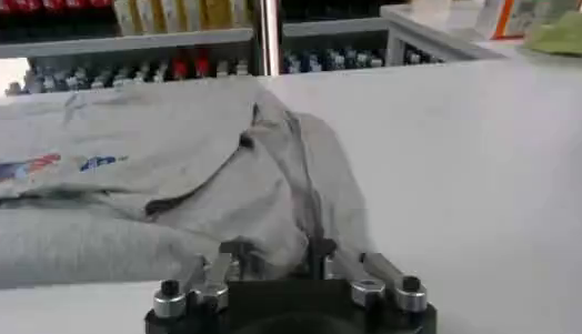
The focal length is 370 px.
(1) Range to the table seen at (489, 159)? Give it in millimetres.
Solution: 334 millimetres.
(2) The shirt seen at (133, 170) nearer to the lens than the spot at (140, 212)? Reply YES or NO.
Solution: NO.
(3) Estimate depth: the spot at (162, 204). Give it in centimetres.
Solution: 26.9 centimetres.
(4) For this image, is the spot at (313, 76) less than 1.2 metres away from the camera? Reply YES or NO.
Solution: YES.
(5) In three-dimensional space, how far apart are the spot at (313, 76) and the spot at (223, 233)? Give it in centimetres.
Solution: 35.9 centimetres.
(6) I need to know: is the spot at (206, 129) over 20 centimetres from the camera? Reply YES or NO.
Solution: YES.
